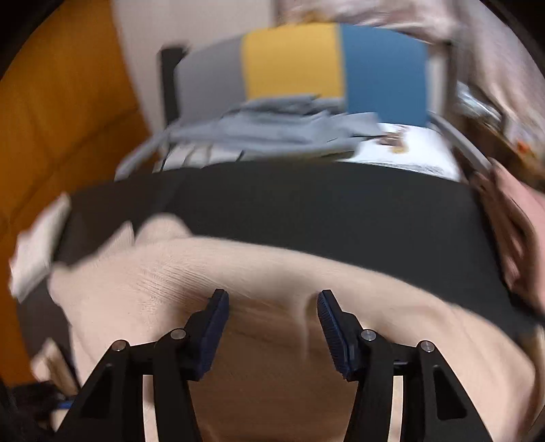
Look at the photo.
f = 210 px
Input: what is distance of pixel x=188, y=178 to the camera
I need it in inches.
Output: 15 in
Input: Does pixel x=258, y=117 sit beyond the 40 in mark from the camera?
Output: no
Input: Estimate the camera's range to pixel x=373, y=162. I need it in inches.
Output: 20 in
